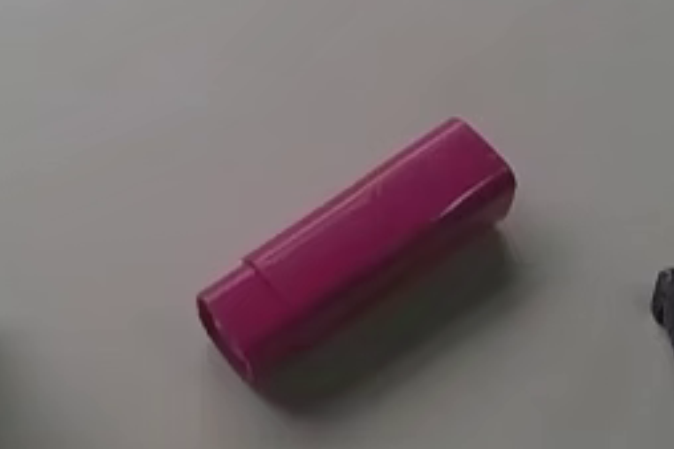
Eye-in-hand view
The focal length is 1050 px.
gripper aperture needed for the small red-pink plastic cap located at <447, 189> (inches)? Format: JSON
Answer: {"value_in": 0.4}
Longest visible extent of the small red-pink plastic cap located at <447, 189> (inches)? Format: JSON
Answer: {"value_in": 1.3}
